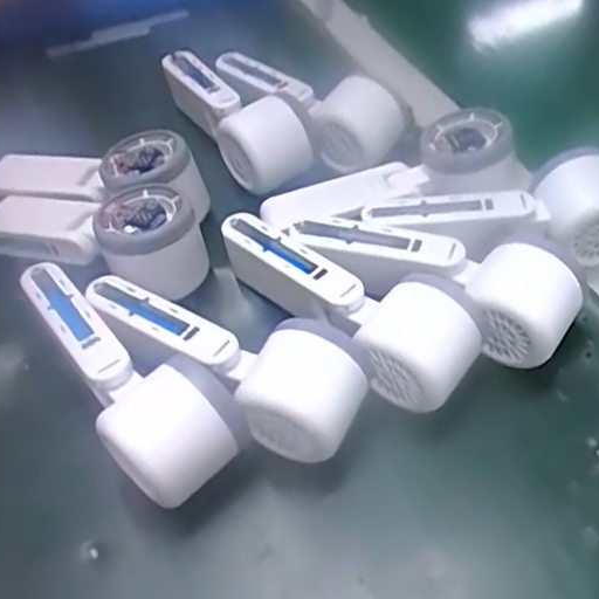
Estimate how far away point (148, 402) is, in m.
0.353
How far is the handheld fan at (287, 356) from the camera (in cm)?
38.1
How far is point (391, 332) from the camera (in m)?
0.374
